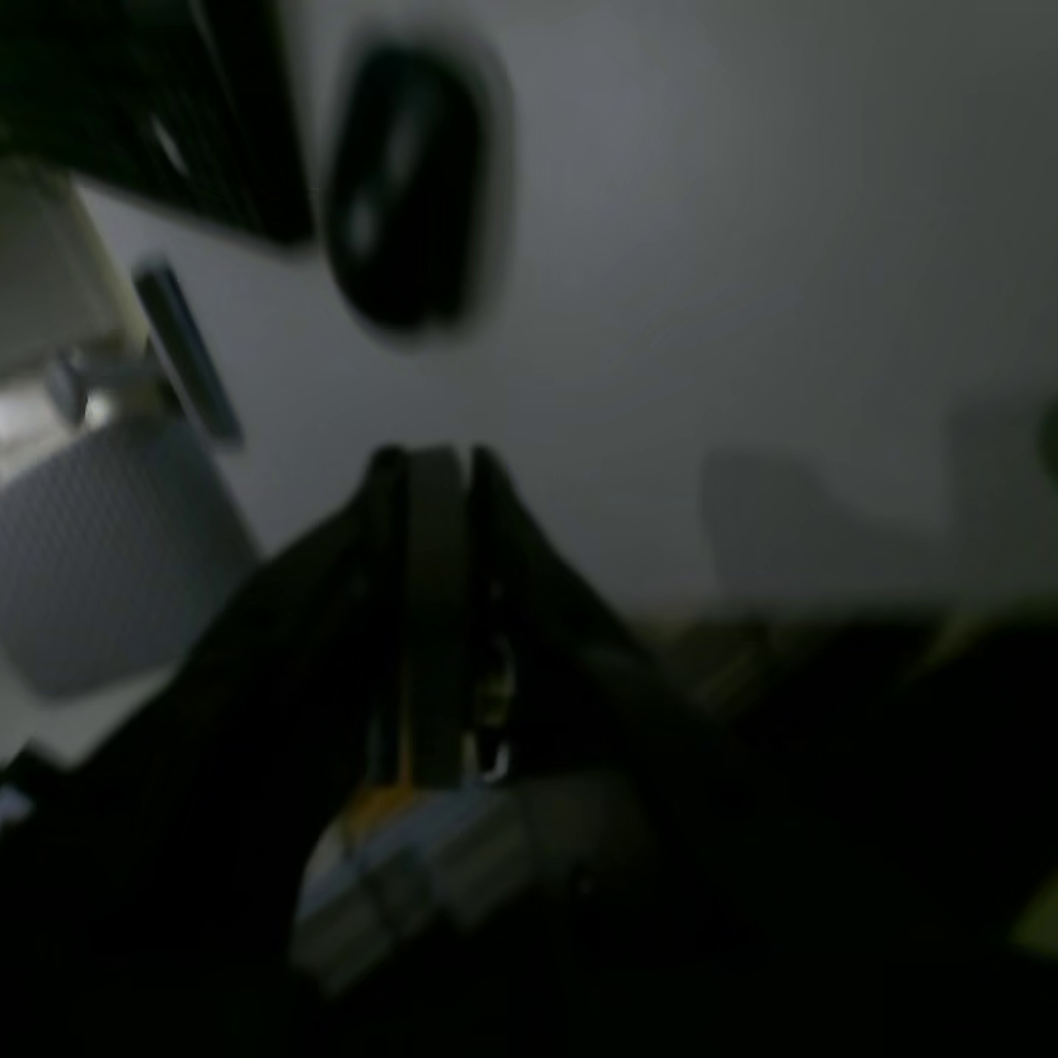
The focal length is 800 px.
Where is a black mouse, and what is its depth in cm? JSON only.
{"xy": [409, 152], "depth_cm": 26.7}
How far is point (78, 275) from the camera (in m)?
3.369
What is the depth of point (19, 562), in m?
1.310
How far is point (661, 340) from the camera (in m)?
0.243
